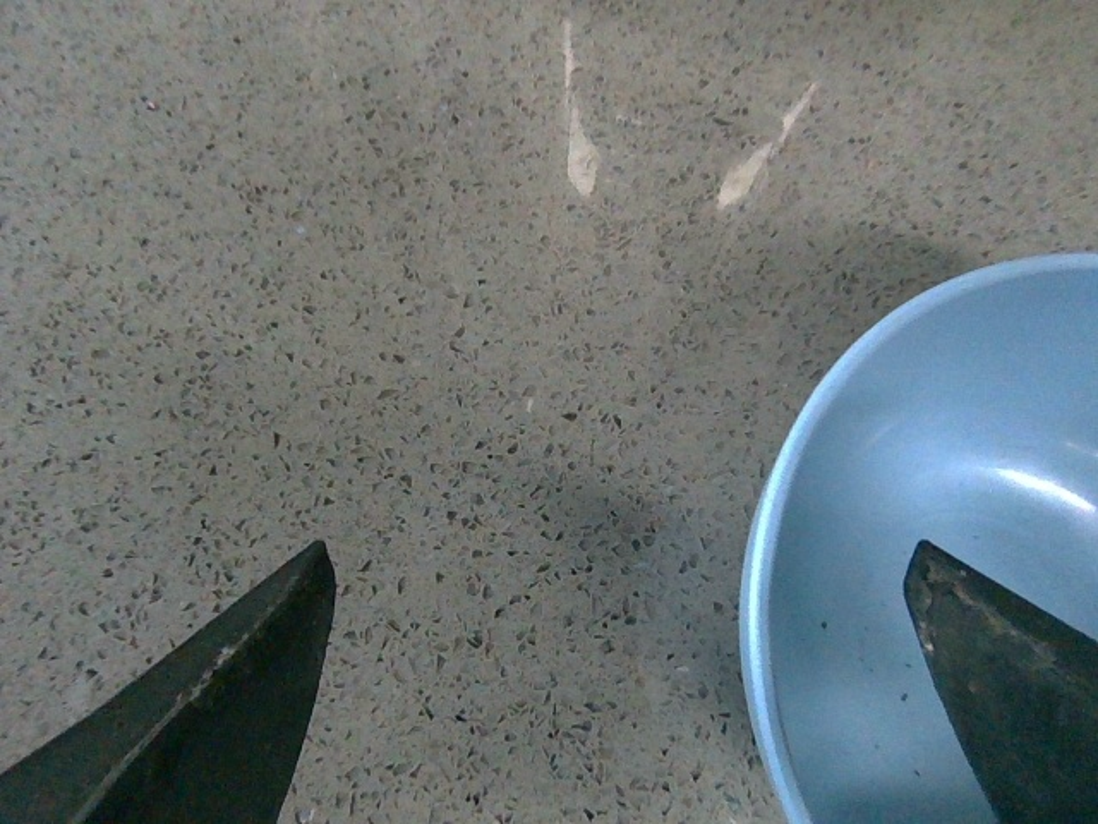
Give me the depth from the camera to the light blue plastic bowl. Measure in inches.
~6.0 inches
